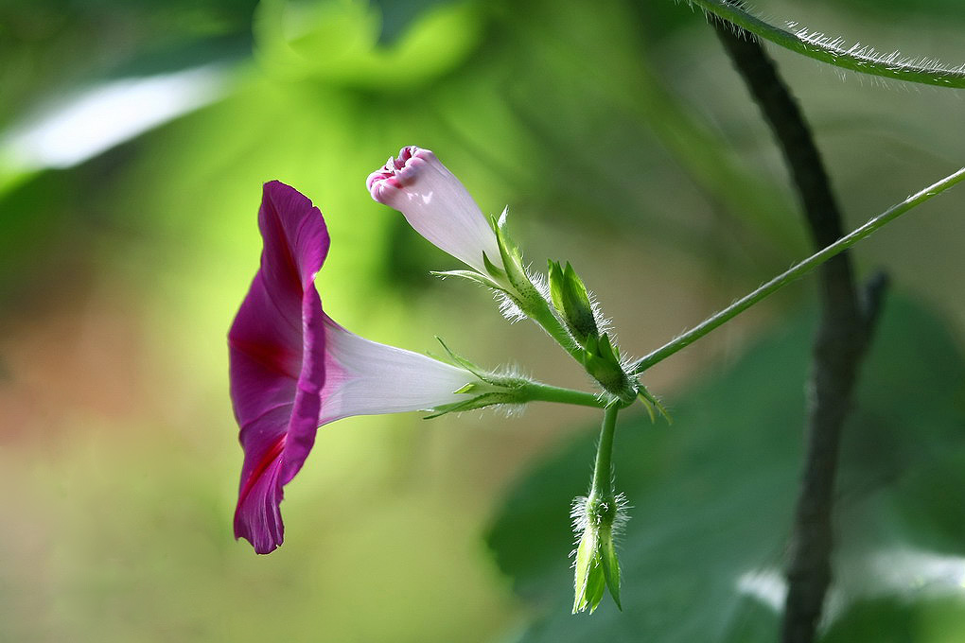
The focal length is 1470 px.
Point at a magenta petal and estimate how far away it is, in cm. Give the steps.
Pixel: (277, 360)
Edges: (259, 551), (294, 190)
Size in pixels = √((294 − 259)² + (551 − 190)²) = 363 px
Real size ≈ 5.3 cm
Depth = focal length × real size / size in pixels = 1470 × 5.3 / 363 = 21.5 cm
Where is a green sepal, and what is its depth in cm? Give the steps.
Pixel: (473, 404)
Edges: (423, 417), (516, 395)
Size in pixels = √((516 − 423)² + (417 − 395)²) = 96 px
Real size ≈ 1.4 cm
Depth = focal length × real size / size in pixels = 1470 × 1.4 / 96 = 21.4 cm
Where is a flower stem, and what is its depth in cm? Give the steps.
Pixel: (605, 456)
Edges: (599, 497), (611, 404)
Size in pixels = √((611 − 599)² + (497 − 404)²) = 94 px
Real size ≈ 1.2 cm
Depth = focal length × real size / size in pixels = 1470 × 1.2 / 94 = 18.8 cm
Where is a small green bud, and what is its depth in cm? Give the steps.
Pixel: (596, 550)
Edges: (590, 613), (600, 498)
Size in pixels = √((600 − 590)² + (613 − 498)²) = 115 px
Real size ≈ 1.5 cm
Depth = focal length × real size / size in pixels = 1470 × 1.5 / 115 = 19.2 cm
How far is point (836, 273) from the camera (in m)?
0.260
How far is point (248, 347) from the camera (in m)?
0.233
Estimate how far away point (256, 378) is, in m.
0.231
